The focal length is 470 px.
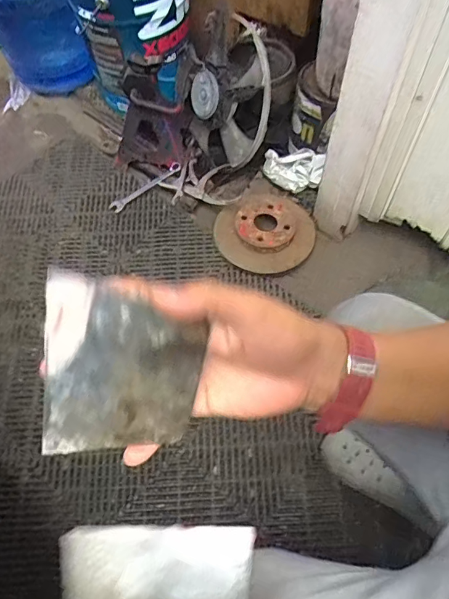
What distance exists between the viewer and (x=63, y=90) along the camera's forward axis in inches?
51.80

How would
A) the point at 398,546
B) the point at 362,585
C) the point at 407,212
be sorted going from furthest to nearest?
the point at 407,212 > the point at 398,546 > the point at 362,585

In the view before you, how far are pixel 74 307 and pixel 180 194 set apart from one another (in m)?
0.888

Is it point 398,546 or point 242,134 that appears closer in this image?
point 398,546

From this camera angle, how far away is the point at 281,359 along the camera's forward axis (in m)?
0.299

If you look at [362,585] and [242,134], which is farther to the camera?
[242,134]

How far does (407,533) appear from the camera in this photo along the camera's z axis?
0.796m

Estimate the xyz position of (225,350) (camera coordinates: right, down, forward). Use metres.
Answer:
(0.001, 0.033, 0.306)

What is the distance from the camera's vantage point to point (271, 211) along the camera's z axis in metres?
1.087

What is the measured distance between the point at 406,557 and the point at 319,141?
84.2 centimetres

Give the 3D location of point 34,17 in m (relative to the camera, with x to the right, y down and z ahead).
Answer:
(-0.464, -0.687, 1.146)

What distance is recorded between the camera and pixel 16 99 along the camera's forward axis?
4.361ft

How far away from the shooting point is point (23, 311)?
0.995m

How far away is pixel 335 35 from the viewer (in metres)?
0.859

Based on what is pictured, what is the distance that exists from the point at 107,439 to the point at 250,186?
90.4 centimetres

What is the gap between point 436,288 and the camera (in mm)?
1028

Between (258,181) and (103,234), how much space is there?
392mm

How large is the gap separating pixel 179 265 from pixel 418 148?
543 millimetres

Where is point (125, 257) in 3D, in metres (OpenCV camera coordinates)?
(-0.230, -0.098, 1.094)

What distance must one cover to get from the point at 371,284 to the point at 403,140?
33.7 centimetres

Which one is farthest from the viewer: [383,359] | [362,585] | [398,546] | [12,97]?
[12,97]

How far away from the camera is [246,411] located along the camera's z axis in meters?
0.331

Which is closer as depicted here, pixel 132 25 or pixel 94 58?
pixel 132 25
